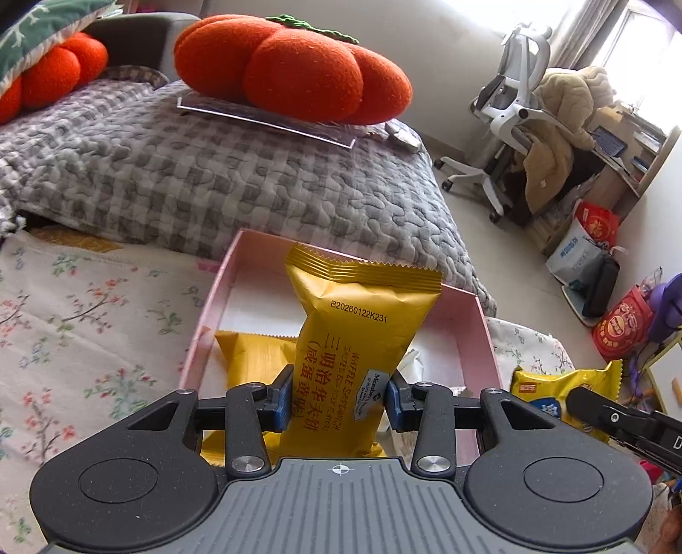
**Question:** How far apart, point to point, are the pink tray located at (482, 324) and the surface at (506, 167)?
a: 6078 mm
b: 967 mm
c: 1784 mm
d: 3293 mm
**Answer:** c

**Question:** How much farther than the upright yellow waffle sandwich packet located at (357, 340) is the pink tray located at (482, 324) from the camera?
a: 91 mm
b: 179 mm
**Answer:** b

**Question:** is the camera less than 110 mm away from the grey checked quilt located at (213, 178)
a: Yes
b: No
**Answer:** b

